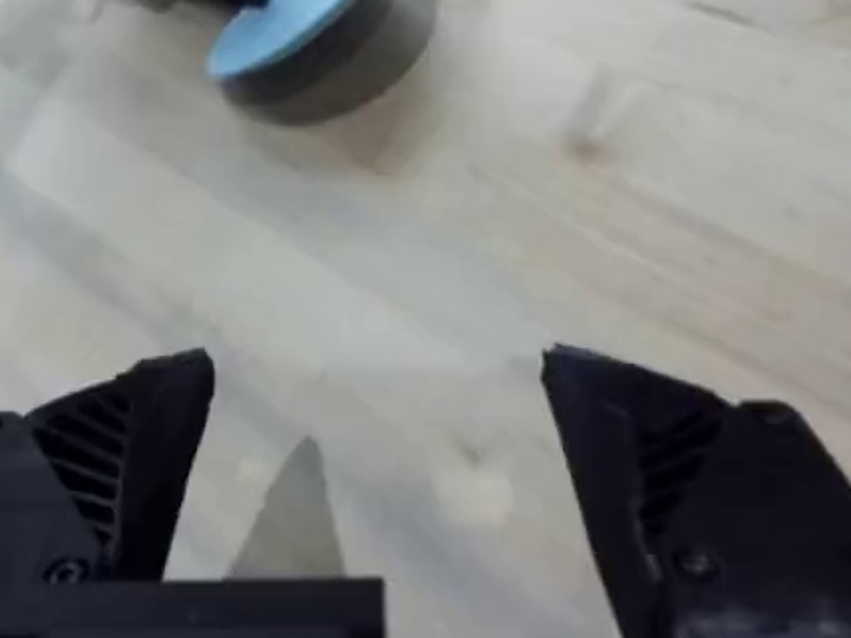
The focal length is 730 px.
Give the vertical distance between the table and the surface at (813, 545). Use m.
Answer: 0.10
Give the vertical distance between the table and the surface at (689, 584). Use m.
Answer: 0.11
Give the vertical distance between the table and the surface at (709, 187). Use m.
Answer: 0.00
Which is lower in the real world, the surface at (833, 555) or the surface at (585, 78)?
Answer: surface at (585, 78)
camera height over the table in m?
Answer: 0.25
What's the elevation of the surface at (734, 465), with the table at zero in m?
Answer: 0.09
